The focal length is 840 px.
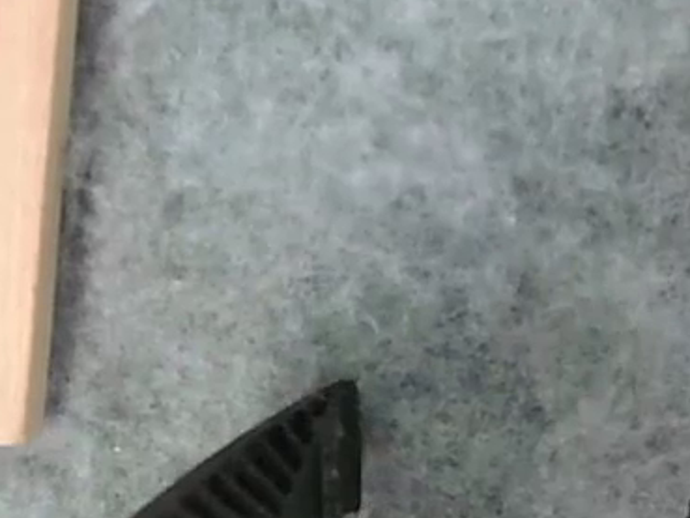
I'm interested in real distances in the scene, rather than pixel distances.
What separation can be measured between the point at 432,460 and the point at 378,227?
0.120 ft

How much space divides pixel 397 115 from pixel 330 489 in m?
0.052

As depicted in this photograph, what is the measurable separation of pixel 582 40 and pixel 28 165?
3.02 inches

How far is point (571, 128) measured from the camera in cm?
12.0

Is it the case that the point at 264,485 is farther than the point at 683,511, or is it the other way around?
the point at 683,511

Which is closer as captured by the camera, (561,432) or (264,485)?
(264,485)

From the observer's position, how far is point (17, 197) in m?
0.112

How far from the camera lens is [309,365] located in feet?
0.405

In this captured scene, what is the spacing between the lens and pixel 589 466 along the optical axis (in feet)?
0.418

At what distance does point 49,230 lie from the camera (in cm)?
11.6

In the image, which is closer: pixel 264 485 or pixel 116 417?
pixel 264 485

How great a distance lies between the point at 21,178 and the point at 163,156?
0.71 inches

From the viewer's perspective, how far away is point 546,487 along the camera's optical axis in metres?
0.127

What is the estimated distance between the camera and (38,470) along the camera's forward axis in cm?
12.5

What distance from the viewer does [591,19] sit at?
11.9cm

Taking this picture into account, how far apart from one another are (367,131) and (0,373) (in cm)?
5.8

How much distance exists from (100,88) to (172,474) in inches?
2.18

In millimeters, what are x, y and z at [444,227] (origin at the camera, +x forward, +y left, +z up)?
(121, -14, 5)

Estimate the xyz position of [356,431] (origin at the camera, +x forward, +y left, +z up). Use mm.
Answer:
(119, -2, -24)

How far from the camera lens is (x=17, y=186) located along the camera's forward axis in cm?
11.2

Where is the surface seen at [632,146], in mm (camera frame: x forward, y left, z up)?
(121, -42, 17)
